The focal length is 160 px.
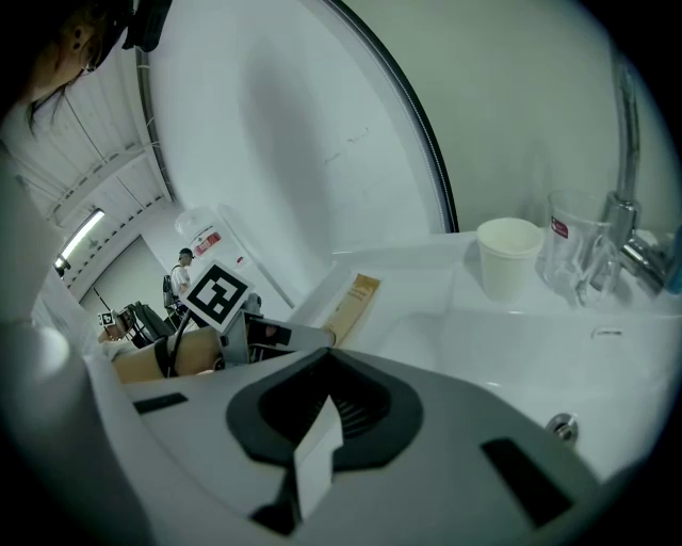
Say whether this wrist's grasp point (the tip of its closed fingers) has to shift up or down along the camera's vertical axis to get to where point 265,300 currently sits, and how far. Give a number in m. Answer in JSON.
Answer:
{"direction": "down", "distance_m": 0.144}

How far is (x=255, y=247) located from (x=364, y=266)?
0.744m

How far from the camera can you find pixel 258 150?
0.354 metres

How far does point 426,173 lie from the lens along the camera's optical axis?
0.265 meters

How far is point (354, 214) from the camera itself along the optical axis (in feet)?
1.068

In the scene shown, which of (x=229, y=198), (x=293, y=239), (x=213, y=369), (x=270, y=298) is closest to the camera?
(x=213, y=369)

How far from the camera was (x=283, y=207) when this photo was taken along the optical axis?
1.495 ft

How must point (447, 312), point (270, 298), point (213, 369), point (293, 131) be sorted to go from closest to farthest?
point (213, 369)
point (447, 312)
point (293, 131)
point (270, 298)

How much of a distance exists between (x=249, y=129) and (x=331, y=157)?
280mm

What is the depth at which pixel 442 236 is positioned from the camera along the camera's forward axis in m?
0.233

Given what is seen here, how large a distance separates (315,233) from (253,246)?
0.611m

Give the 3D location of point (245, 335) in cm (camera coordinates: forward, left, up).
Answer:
(14.6, 9.5, -6.7)

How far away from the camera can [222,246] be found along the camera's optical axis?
847mm

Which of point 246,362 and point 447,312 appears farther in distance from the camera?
point 447,312

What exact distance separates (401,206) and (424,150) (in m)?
0.160

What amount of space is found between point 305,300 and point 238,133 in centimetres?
52.0

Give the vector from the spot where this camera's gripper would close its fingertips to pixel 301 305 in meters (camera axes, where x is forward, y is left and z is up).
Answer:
(0.226, 0.071, -0.022)

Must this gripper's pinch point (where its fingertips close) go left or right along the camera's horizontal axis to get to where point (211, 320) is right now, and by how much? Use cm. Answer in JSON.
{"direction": "left", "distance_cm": 12.2}

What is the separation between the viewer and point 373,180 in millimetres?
251

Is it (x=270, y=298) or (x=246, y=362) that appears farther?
(x=270, y=298)

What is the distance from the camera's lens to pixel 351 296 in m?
0.306

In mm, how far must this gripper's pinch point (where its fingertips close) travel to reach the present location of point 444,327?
155

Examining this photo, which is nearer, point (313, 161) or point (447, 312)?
point (447, 312)

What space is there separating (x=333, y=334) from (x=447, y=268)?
8.22 inches

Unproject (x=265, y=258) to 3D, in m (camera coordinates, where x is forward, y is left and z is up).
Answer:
(0.867, 0.407, 0.066)

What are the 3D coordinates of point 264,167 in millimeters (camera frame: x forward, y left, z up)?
(386, 205, 287)

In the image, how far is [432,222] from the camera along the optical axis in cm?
26.0
